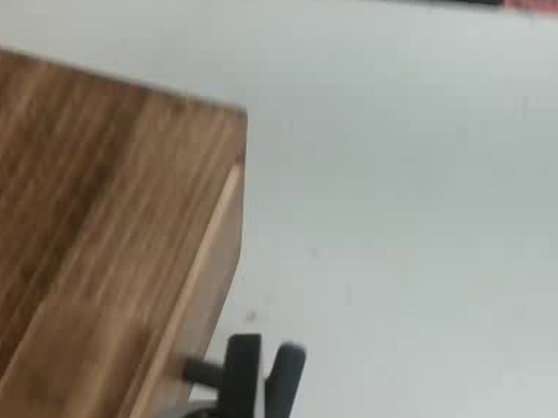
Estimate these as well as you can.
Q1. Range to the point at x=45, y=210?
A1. Approx. 15.4 in.

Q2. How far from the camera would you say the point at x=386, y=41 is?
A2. Approx. 26.6 in.

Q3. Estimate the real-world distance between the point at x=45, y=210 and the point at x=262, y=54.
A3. Approx. 12.0 in.

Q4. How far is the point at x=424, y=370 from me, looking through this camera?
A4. Approx. 20.2 in.

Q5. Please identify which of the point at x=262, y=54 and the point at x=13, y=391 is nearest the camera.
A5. The point at x=13, y=391.

